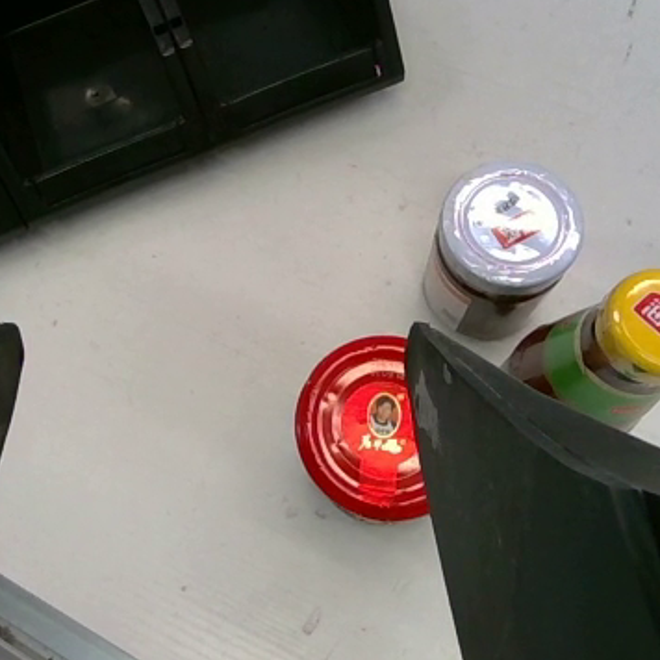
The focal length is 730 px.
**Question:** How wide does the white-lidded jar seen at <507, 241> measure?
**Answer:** ~0.057 m

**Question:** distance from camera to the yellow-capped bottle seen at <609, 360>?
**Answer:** ~0.216 m

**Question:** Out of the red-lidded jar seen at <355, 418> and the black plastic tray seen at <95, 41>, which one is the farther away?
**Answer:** The black plastic tray

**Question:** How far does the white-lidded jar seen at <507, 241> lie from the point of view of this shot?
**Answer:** ~0.315 m

